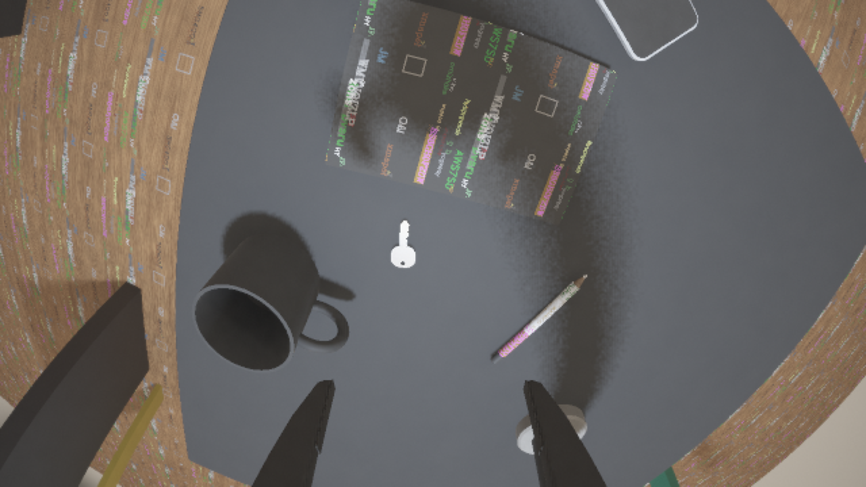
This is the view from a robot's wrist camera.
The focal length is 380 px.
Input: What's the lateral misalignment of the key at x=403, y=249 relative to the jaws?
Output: Left by 2.1 cm.
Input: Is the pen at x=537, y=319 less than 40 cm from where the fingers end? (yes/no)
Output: Yes.
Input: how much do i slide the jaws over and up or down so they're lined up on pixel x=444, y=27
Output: Right by 1.0 cm / up by 13.5 cm.
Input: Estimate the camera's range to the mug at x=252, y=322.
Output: 31.2 cm.
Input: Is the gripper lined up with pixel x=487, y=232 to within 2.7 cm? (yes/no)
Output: No.
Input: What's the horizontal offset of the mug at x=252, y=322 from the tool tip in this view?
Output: Left by 16.2 cm.
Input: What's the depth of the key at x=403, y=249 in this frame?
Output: 30.2 cm.
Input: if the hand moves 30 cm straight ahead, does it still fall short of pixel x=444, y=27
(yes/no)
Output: No.
